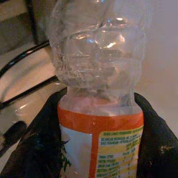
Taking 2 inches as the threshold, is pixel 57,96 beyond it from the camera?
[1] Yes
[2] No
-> 1
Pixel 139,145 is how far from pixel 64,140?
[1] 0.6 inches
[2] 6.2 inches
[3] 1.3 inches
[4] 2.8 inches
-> 3
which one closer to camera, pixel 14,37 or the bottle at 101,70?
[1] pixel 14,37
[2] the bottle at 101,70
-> 2
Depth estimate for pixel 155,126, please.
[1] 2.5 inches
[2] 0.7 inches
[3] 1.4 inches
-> 1
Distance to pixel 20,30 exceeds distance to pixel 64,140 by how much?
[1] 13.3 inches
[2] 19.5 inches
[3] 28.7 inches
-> 3
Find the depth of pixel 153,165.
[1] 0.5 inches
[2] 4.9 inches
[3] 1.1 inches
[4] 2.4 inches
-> 4
